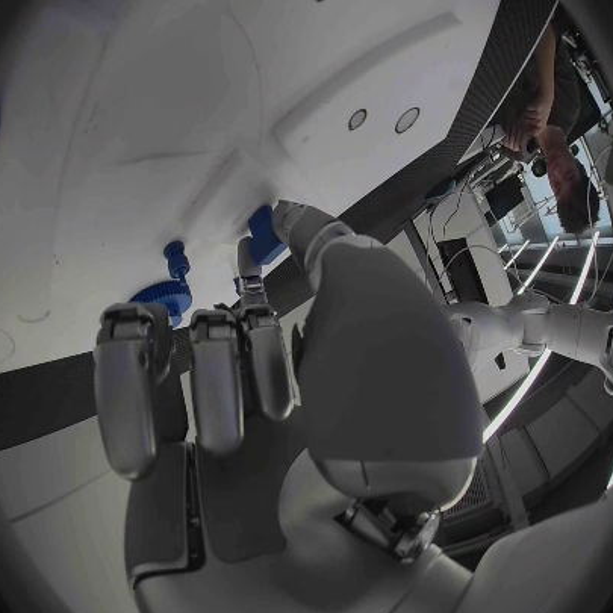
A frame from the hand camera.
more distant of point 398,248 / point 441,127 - point 398,248
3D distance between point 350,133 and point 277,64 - 6.0 cm
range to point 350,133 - 10.2 cm
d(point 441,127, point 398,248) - 115.1 cm
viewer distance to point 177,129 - 5.7 cm
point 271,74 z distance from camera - 5.9 cm
